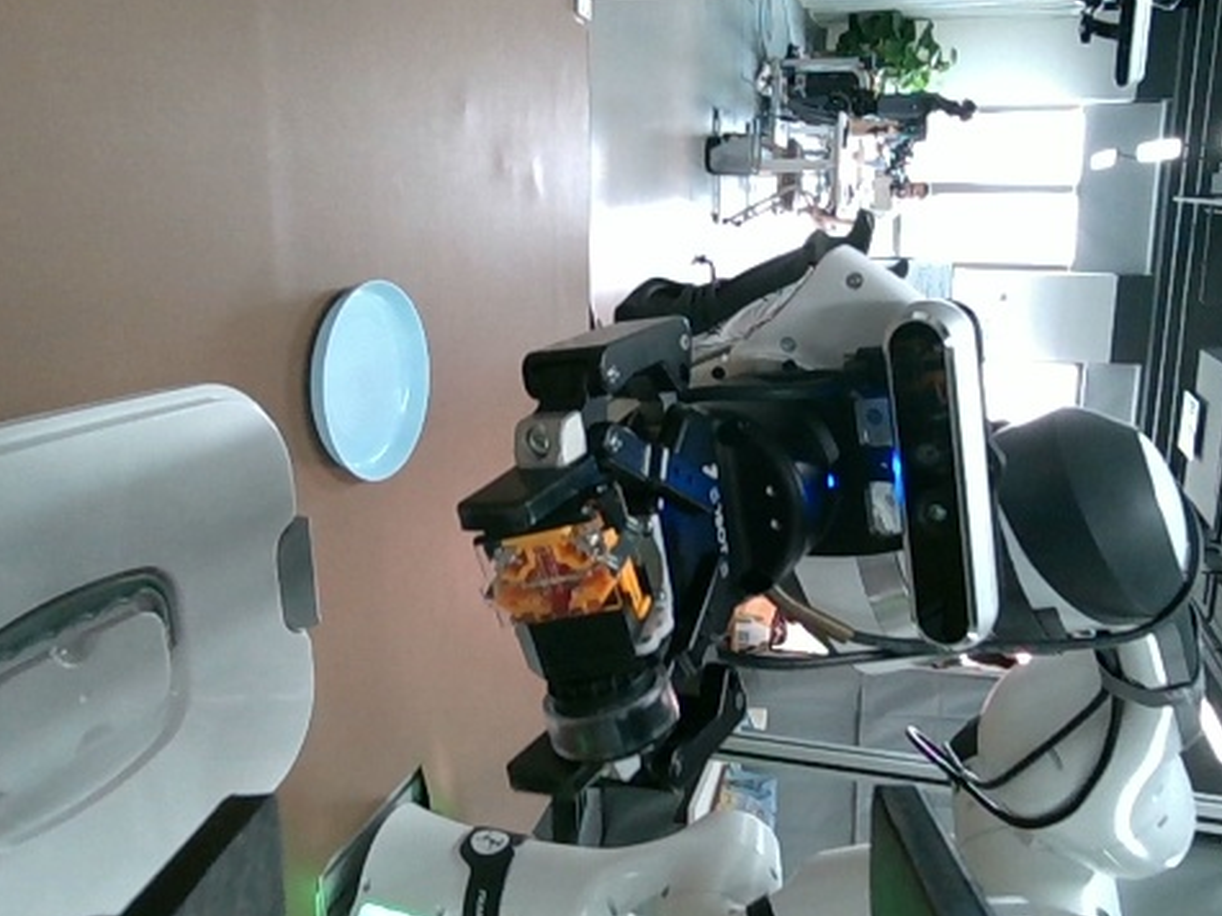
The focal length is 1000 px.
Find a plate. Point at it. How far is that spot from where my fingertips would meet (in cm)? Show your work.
Where the fingertips would meet: at (583, 810), depth ≈ 16.4 cm
Plate: at (371, 369), depth ≈ 93.0 cm
Ahead = object depth - fingertip depth = 93.0 - 16.4 = 76.6 cm
Right of the fingertips ≈ -24.6 cm
Down from the fingertips ≈ -12.2 cm
Straight-line distance = √(ahead² + right² + down²) = √(76.6² + (-24.6)² + (-12.2)²) = 81.4 cm
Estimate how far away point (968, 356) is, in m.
0.332
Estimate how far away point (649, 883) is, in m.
0.958
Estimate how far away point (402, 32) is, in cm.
95.8
